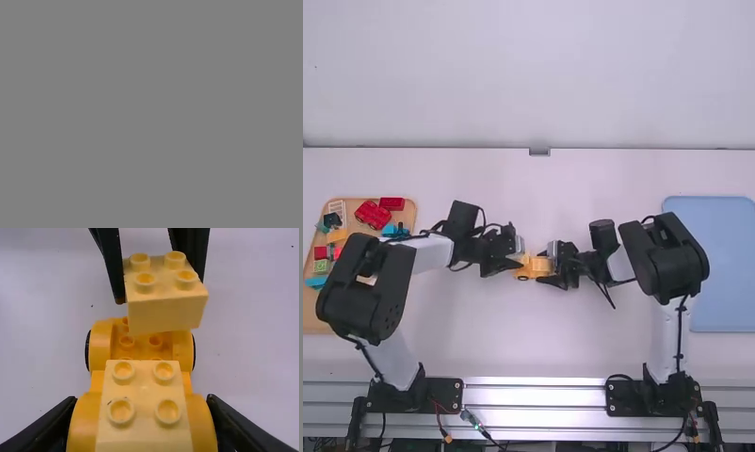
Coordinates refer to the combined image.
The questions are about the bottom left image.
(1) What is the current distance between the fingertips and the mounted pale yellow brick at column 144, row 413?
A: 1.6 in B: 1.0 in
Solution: B
